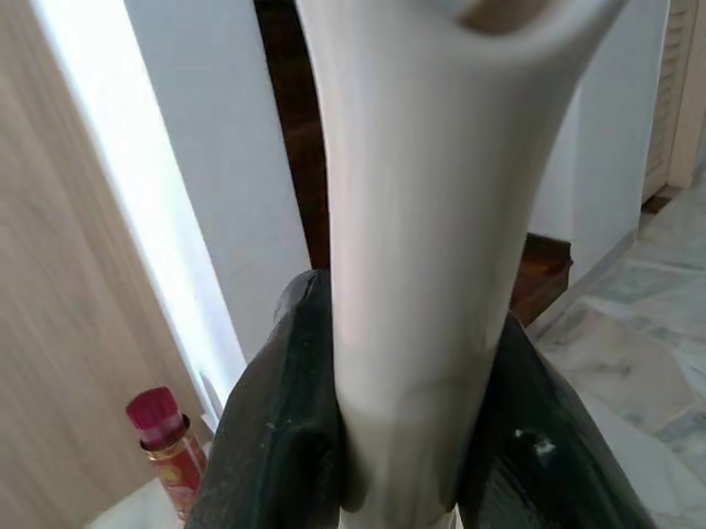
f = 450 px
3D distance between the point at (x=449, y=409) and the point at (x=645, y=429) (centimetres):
119.1
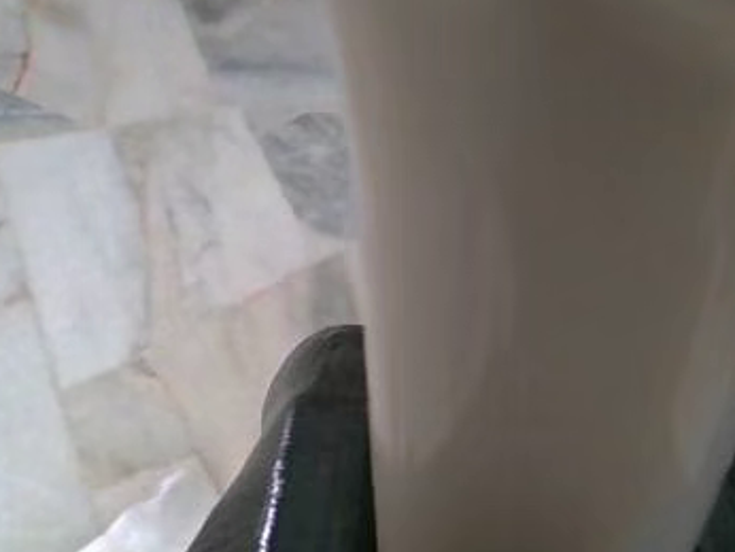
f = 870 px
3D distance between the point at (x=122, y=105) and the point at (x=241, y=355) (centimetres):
40.1
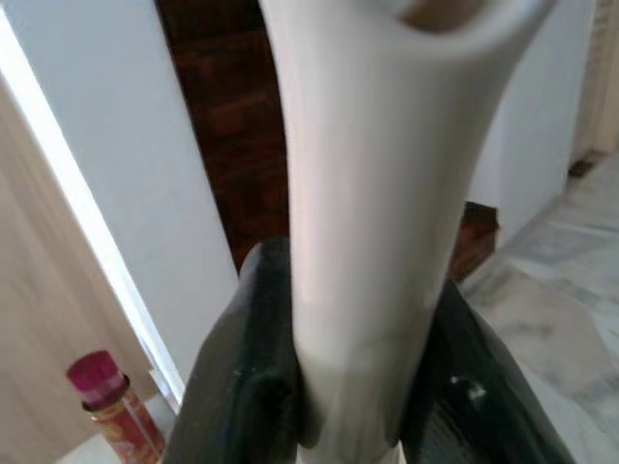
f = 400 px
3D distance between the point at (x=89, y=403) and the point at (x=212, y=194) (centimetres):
59.8
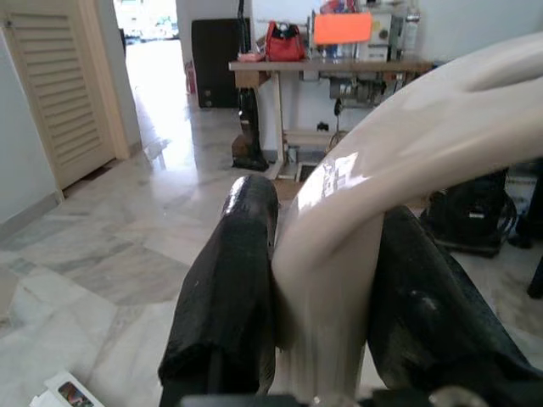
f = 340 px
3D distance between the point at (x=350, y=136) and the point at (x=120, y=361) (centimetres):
114.6
